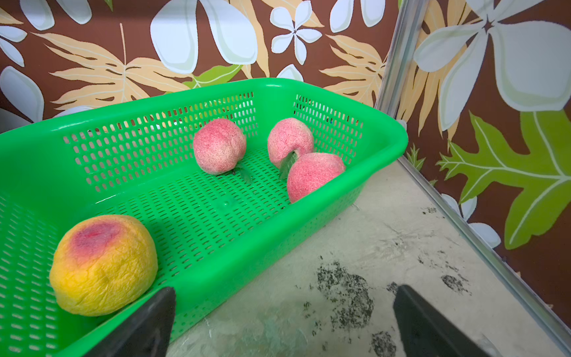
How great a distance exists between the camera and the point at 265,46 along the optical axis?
0.42 meters

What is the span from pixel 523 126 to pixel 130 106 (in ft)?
1.54

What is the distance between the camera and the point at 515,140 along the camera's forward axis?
26.6cm

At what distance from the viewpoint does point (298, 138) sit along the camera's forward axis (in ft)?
0.98

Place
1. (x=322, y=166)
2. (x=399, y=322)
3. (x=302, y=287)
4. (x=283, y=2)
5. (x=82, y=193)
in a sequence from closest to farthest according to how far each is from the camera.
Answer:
(x=399, y=322)
(x=302, y=287)
(x=322, y=166)
(x=82, y=193)
(x=283, y=2)

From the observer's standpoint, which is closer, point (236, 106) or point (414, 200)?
point (414, 200)

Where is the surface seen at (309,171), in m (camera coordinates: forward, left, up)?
(0.233, -0.025, 0.007)

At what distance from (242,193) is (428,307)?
24.1cm

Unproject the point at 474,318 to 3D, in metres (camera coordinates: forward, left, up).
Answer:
(0.196, -0.163, -0.112)

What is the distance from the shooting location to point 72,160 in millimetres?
252

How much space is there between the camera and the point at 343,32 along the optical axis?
42.1 centimetres

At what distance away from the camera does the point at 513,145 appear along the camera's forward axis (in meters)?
0.27

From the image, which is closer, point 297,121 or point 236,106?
point 297,121

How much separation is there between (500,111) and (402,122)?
205 millimetres

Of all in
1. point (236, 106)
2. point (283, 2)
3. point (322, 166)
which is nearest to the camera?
point (322, 166)

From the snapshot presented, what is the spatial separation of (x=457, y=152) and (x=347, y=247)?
253 mm

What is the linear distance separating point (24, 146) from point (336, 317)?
0.34 meters

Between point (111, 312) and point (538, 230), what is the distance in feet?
1.40

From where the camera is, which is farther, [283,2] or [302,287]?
[283,2]

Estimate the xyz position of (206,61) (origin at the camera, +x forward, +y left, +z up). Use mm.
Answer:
(419, 151, 209)

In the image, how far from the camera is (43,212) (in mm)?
241

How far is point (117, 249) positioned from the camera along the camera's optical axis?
164mm

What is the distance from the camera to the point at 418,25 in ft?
1.32
